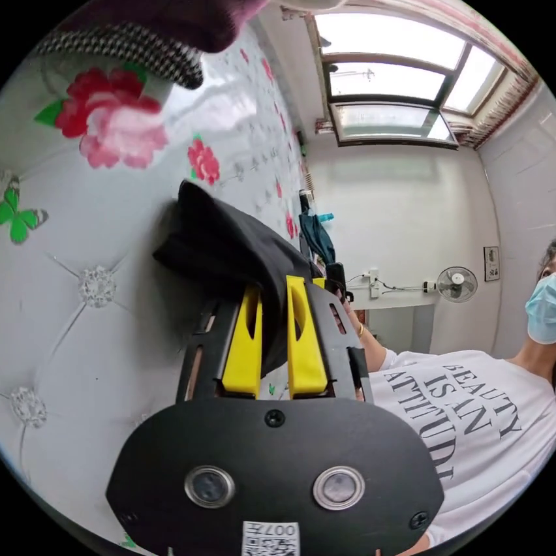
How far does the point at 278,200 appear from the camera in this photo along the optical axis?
26.78 inches

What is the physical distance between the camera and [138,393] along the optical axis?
0.125m

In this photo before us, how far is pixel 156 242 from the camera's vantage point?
0.172 meters

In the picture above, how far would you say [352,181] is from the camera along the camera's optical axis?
6.276 feet

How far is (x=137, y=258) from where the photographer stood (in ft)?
0.488

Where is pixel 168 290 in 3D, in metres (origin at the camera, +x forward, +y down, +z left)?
(0.185, 0.014, 0.124)

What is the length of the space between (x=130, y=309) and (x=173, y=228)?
0.354 ft

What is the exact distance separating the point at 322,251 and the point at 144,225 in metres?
1.140

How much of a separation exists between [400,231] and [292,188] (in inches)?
60.62

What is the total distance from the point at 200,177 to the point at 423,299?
96.26 inches

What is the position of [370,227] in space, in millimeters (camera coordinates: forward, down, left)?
(1909, -581, -1070)

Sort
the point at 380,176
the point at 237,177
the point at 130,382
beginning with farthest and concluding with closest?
1. the point at 380,176
2. the point at 237,177
3. the point at 130,382

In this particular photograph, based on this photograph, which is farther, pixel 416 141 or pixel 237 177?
pixel 416 141

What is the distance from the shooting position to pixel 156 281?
0.559 ft

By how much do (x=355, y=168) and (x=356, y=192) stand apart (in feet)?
1.084

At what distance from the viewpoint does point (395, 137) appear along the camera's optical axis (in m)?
1.338

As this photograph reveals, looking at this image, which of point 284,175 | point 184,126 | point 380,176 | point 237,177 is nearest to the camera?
point 184,126

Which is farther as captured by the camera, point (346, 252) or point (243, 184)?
point (346, 252)

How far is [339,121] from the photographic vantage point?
1.502m

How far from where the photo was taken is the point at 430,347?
181.1 centimetres

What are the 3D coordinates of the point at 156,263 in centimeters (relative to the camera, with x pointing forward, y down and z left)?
(17.2, -1.6, 13.0)

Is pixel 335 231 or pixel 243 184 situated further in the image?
pixel 335 231

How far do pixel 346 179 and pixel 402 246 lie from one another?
1033mm
